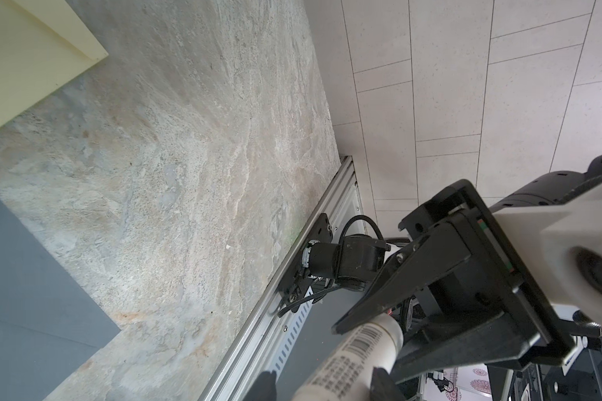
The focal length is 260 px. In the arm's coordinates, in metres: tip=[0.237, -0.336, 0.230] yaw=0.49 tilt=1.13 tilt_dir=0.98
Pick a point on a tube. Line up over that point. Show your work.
Tube: pixel (347, 370)
Where the gripper would land: (317, 386)
Gap right in the picture ≈ 0.007 m
Gap up in the picture ≈ 0.004 m
Picture right, in the arm's axes = (cos(yaw), sin(yaw)) = (cos(0.49), sin(0.49)) = (0.882, 0.471)
Picture up, in the arm's axes = (-sin(yaw), cos(yaw)) = (-0.471, 0.882)
Move = gap right * picture right + gap up * picture up = 0.007 * (0.882, 0.471) + 0.004 * (-0.471, 0.882) = (0.004, 0.007) m
Target = tip + move = (0.237, -0.336) + (0.004, 0.007) = (0.241, -0.329) m
Length of the move = sqrt(0.004^2 + 0.007^2) = 0.008 m
Lined up to begin with (within 0.02 m)? 0.008 < 0.02, so yes
